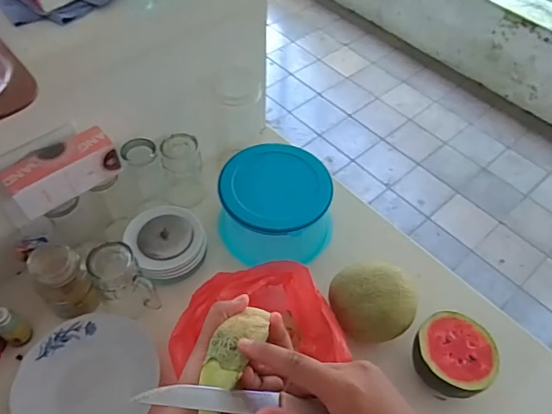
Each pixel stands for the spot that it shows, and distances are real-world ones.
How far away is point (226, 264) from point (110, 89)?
1.217 ft

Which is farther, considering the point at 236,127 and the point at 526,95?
the point at 526,95

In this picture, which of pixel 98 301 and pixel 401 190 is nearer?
pixel 98 301

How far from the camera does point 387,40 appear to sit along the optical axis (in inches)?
107.03

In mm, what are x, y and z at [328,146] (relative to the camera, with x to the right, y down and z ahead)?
(245, -286, 2166)

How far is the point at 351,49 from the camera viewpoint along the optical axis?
2.652m

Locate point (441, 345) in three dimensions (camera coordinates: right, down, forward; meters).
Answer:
(0.237, 0.198, 0.661)

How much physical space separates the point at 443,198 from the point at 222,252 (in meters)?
1.403

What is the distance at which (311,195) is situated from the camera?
0.764m

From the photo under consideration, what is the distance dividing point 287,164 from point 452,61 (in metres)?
2.172

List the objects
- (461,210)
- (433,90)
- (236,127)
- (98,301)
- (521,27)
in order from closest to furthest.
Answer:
(98,301)
(236,127)
(461,210)
(521,27)
(433,90)

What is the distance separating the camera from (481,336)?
67.2 centimetres

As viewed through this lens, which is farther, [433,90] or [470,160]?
[433,90]

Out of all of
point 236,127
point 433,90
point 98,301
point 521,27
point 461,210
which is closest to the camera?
point 98,301

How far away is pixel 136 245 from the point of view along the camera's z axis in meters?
0.787

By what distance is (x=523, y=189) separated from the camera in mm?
2068

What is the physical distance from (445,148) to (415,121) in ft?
0.723

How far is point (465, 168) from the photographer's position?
83.87 inches

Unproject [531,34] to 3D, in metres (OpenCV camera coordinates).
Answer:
(1.204, -0.815, 2.170)

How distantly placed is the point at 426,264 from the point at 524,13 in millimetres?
1894

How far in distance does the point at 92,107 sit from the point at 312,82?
194.4 cm

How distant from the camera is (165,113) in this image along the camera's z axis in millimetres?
789

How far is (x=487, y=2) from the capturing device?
224.5cm
